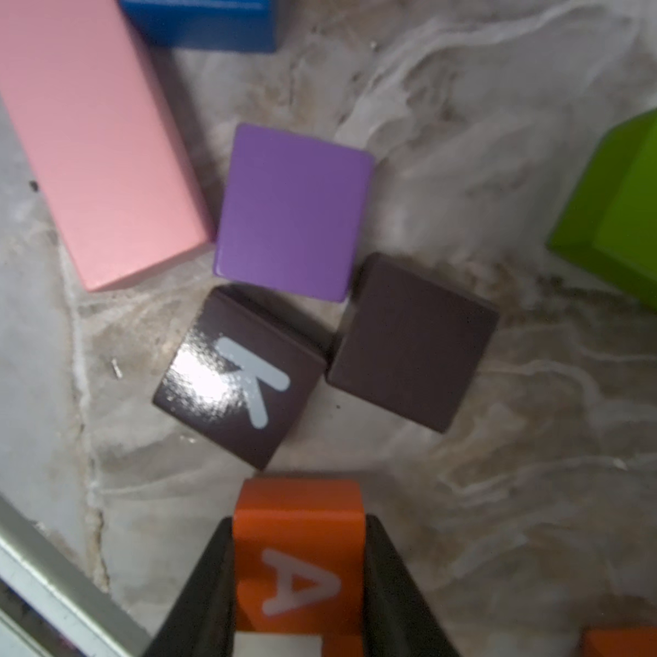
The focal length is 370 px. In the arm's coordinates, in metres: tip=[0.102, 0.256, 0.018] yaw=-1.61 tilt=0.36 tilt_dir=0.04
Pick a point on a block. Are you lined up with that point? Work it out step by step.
Block: pixel (299, 581)
Going straight down, the gripper lands at: (302, 537)
Gap right in the picture ≈ 0.000 m
Gap up in the picture ≈ -0.001 m
Picture right, in the arm's axes = (cos(yaw), sin(yaw)) = (cos(-1.61), sin(-1.61)) = (-0.039, -0.999)
Picture up, in the arm's axes = (-sin(yaw), cos(yaw)) = (0.999, -0.039)
Move = gap right × picture right + gap up × picture up = 0.000 × (-0.039, -0.999) + (-0.001) × (0.999, -0.039) = (-0.001, 0.000) m
Goal = tip + move = (0.102, 0.256) + (-0.001, 0.000) = (0.101, 0.256) m
Distance to move = √((-0.001)² + 0.000²) = 0.001 m
Lined up (within 0.02 m)? 0.001 < 0.02, so yes
